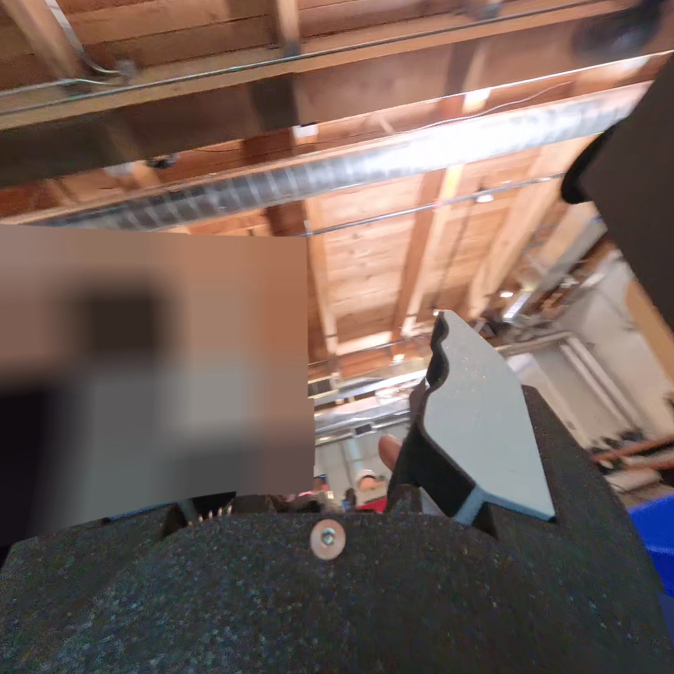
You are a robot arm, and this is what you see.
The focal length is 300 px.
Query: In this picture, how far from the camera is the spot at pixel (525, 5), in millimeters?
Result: 1963 mm.
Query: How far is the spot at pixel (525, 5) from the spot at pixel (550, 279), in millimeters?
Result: 2802 mm.
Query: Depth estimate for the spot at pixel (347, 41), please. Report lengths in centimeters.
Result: 179.5 cm.
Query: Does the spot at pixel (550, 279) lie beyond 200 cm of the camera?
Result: Yep.
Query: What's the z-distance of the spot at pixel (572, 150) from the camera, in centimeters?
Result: 282.0 cm.
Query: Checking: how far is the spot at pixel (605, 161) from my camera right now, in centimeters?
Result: 50.4 cm.
